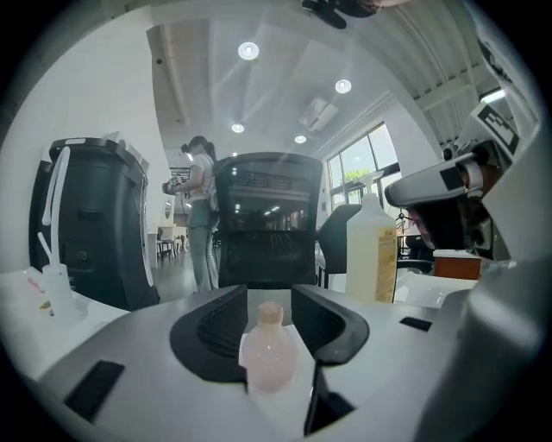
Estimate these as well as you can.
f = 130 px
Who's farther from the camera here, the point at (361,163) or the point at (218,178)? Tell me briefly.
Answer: The point at (361,163).
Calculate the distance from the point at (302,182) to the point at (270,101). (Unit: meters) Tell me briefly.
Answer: Straight line: 5.63 m.
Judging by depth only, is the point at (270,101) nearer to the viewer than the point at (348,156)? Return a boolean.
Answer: True
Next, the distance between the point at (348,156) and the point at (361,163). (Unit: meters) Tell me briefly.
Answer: Somewhere around 0.86 m.
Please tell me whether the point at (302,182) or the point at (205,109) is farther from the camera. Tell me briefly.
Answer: the point at (205,109)
